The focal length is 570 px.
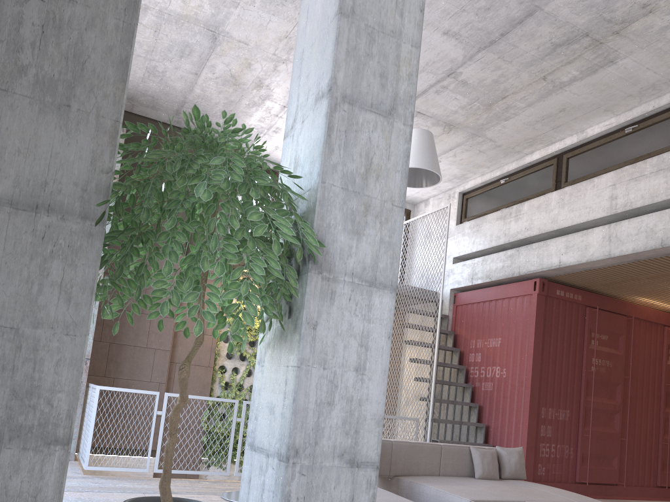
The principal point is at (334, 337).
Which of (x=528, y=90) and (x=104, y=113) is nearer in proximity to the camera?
(x=104, y=113)

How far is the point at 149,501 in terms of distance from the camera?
7.42 feet

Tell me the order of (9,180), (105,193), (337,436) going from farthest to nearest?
(337,436), (105,193), (9,180)

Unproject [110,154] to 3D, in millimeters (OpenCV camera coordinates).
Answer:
(-744, -607, 1905)

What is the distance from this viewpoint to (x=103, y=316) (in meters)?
2.15

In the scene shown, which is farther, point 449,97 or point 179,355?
point 179,355

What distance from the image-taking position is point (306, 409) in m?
2.18

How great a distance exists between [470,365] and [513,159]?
10.8ft

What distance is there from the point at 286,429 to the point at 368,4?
5.86ft

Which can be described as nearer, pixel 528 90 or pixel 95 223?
pixel 95 223

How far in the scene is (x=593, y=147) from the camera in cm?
770

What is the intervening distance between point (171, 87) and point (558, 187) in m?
5.57

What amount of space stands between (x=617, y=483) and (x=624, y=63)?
591 centimetres

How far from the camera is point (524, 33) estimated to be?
5968 mm

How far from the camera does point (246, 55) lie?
692 centimetres

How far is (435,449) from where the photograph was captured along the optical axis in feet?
19.7

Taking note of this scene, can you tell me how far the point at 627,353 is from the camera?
9111mm

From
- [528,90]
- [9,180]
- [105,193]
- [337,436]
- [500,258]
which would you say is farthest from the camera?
[500,258]

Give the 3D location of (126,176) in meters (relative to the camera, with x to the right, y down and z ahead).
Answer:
(-0.81, -0.62, 2.22)

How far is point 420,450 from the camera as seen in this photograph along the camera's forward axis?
5916mm

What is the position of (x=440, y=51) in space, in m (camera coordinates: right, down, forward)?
(1.18, -3.20, 6.42)

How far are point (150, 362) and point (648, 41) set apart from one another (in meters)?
7.42

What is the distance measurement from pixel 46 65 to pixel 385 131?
4.17 feet
